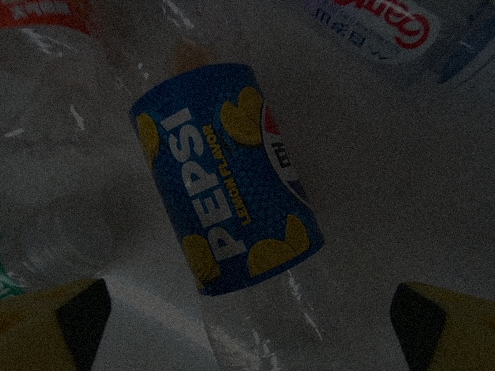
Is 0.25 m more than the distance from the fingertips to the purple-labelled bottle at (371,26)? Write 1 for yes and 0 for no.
1
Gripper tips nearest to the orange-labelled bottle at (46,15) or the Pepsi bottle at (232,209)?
the Pepsi bottle
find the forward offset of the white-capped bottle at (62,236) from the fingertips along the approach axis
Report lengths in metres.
0.04 m
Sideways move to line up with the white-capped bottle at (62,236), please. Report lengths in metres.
left 0.08 m
